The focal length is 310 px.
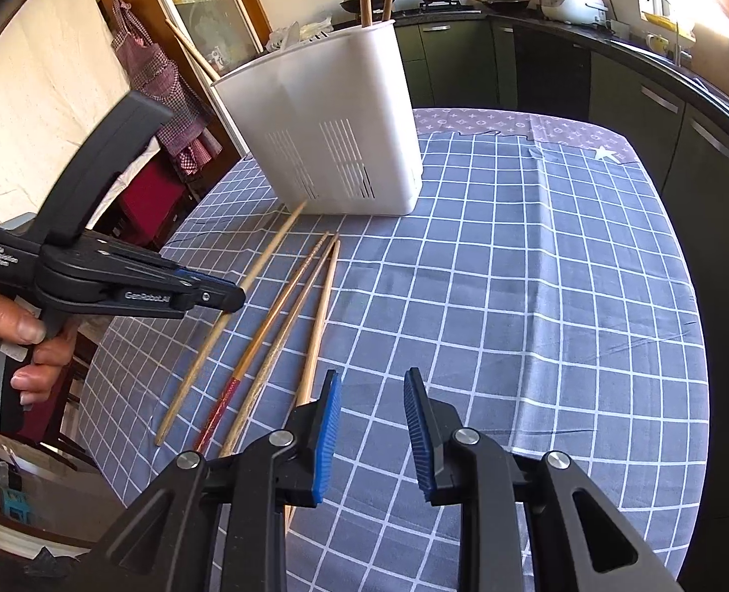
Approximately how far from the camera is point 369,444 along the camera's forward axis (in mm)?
157

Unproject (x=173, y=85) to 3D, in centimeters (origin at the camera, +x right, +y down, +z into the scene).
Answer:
(-76.6, -85.4, 83.1)

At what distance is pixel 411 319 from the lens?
7.73 inches

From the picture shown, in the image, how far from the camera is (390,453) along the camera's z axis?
0.495 feet

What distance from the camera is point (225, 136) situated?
111.5cm

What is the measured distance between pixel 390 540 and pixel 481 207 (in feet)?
0.82

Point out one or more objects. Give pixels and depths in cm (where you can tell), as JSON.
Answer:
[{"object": "grey-blue checked cloth", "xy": [544, 276], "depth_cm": 18.5}, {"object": "hanging checked apron", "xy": [171, 103]}, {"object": "holder", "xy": [335, 143], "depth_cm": 20.8}]

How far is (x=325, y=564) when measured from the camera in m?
0.12

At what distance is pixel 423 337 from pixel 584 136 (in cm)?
34.1

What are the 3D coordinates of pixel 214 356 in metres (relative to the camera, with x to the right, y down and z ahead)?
(-0.123, 0.048, 0.225)

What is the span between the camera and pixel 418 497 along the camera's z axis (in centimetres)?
13.2

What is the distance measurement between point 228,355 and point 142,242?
1265 millimetres

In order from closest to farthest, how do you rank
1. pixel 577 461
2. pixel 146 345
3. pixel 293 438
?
pixel 293 438 → pixel 577 461 → pixel 146 345

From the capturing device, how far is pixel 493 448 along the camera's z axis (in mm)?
69

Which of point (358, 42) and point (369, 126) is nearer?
point (358, 42)

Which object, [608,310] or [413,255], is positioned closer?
[608,310]

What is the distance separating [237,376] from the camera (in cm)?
20.5

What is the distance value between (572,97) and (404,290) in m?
1.14
